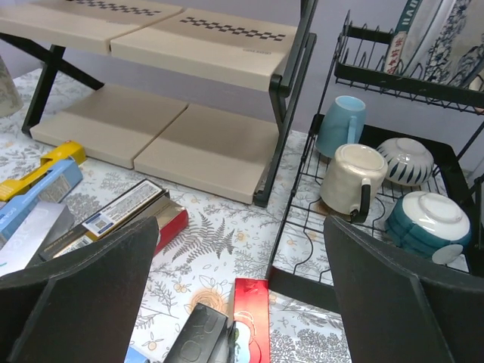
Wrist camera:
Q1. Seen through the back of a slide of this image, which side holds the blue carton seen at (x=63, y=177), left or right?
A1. Right

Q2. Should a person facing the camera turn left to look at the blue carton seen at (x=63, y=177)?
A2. No

